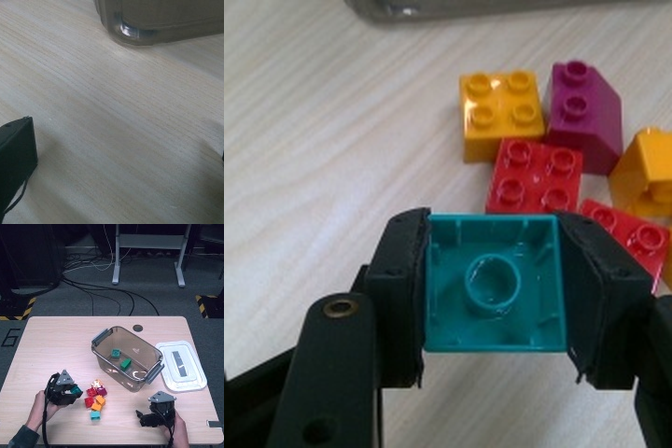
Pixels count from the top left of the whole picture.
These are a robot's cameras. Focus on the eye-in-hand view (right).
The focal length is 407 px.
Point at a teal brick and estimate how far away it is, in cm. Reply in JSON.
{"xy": [493, 282], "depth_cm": 9.8}
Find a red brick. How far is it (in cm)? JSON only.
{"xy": [534, 176], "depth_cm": 14.9}
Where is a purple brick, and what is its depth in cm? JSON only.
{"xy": [586, 103], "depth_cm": 14.5}
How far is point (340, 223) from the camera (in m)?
0.165
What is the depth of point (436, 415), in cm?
13.7
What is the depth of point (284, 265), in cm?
15.8
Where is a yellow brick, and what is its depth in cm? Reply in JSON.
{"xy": [503, 111], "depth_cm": 16.1}
